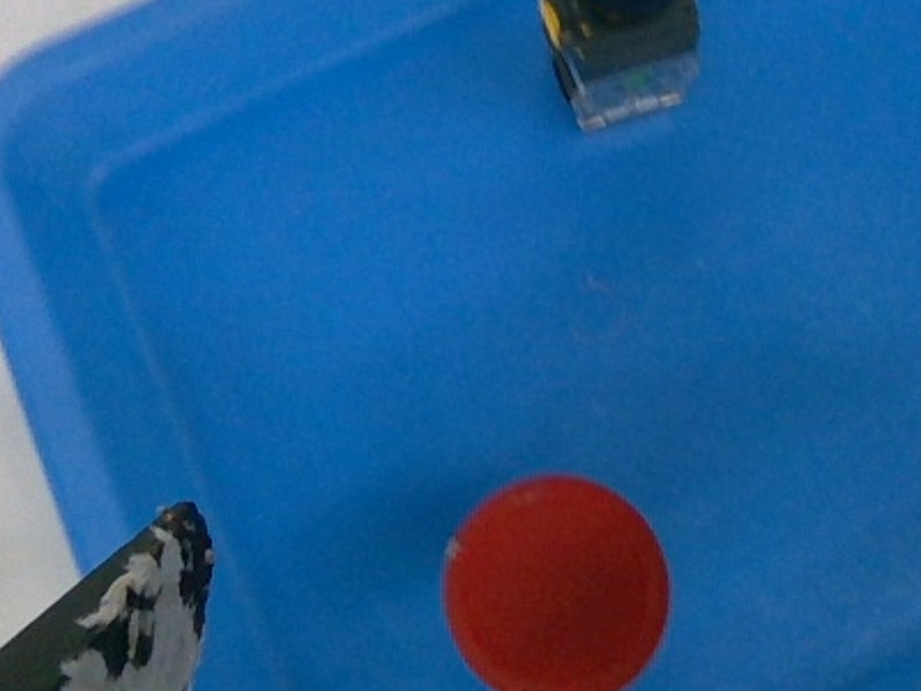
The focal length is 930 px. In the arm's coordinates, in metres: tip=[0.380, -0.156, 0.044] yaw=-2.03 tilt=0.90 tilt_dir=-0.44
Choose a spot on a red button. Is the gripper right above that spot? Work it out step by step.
Red button: at (558, 593)
Going straight down, the gripper lands at: (586, 581)
Offset right in the picture ≈ -0.004 m
Offset up in the picture ≈ -0.002 m
Picture right, in the arm's axes = (cos(yaw), sin(yaw)) = (cos(-2.03), sin(-2.03)) = (-0.443, -0.896)
Picture up, in the arm's axes = (-sin(yaw), cos(yaw)) = (0.896, -0.443)
Move = offset right * picture right + offset up * picture up = -0.004 * (-0.443, -0.896) + (-0.002) * (0.896, -0.443) = (0.000, 0.004) m
Goal = tip + move = (0.380, -0.156) + (0.000, 0.004) = (0.380, -0.152) m
Length of the move = sqrt(0.000^2 + 0.004^2) = 0.004 m
Lined up (within 0.02 m)? 0.004 < 0.02, so yes
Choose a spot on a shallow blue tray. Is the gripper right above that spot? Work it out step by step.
Shallow blue tray: at (337, 277)
Going straight down, the gripper lands at: (586, 581)
Offset right in the picture ≈ -0.064 m
Offset up in the picture ≈ 0.091 m
Picture right, in the arm's axes = (cos(yaw), sin(yaw)) = (cos(-2.03), sin(-2.03)) = (-0.443, -0.896)
Picture up, in the arm's axes = (-sin(yaw), cos(yaw)) = (0.896, -0.443)
Move = offset right * picture right + offset up * picture up = -0.064 * (-0.443, -0.896) + 0.091 * (0.896, -0.443) = (0.110, 0.017) m
Goal = tip + move = (0.380, -0.156) + (0.110, 0.017) = (0.490, -0.139) m
Length of the move = sqrt(0.110^2 + 0.017^2) = 0.111 m
Lined up (within 0.02 m)? 0.111 >= 0.02, so no
